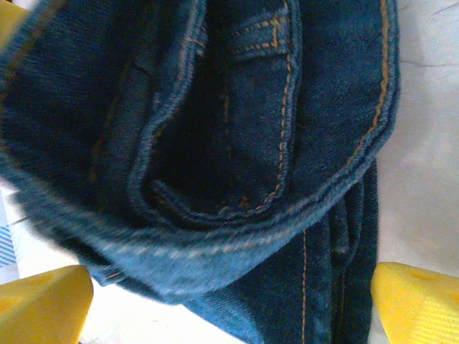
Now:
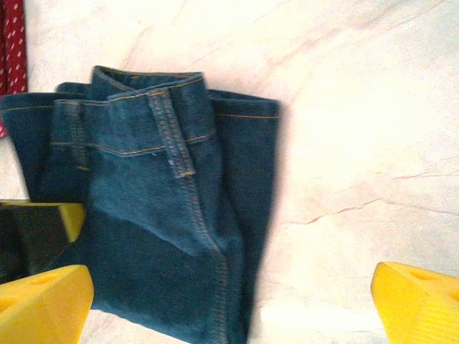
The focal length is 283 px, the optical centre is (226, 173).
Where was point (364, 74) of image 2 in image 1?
out of view
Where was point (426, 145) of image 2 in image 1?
out of view
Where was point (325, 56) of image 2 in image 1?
out of view
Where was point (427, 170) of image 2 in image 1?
out of view
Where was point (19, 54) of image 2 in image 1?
out of view
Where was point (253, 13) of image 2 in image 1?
out of view
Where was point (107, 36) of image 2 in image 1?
out of view
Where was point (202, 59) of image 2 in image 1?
out of view
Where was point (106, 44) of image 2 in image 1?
out of view
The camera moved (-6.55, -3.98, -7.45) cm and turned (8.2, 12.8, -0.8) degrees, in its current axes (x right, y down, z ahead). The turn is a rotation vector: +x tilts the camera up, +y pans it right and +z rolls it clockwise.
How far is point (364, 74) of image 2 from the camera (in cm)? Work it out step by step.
Same point in image 1: out of view, so can't triangulate
Depth ≈ 18.9 cm
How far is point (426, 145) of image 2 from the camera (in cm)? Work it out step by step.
Same point in image 1: out of view, so can't triangulate
Depth ≈ 17.4 cm
